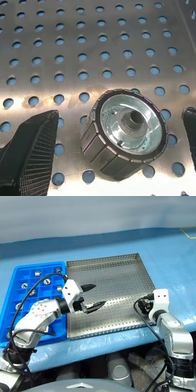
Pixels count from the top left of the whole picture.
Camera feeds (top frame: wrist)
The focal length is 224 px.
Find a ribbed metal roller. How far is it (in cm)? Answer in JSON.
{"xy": [124, 133], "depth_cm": 10.0}
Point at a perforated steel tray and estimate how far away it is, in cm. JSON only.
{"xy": [87, 24], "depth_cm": 17.7}
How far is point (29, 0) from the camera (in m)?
0.191
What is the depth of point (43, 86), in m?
0.149
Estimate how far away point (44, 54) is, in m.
0.162
